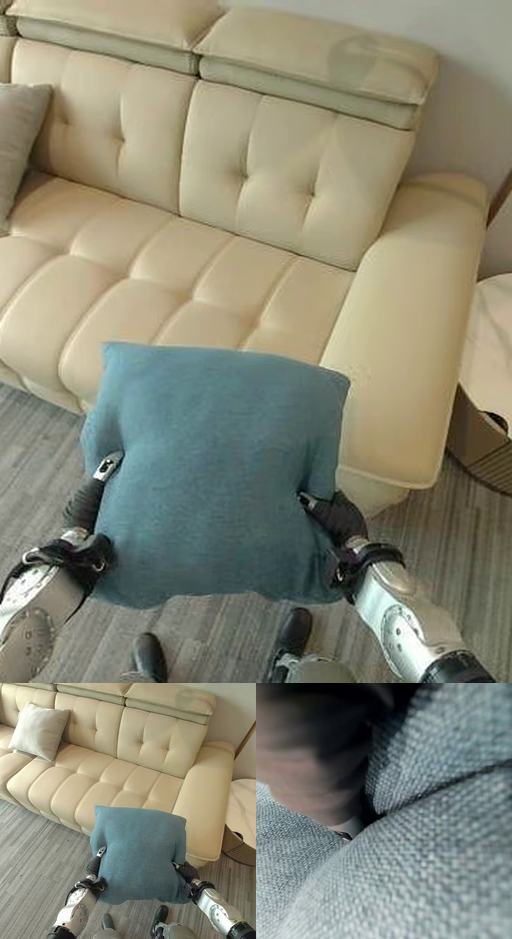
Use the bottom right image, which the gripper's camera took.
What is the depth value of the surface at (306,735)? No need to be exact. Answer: I'd say 2 inches.
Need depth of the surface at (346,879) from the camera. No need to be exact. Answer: It's roughly 3 inches from the lens.
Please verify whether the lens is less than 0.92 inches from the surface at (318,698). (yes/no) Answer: No.
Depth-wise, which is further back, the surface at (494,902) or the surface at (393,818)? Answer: I'd go with the surface at (393,818).
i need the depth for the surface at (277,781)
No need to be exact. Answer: That's 2 inches.
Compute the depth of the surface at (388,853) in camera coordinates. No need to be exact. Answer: It's about 3 inches away.
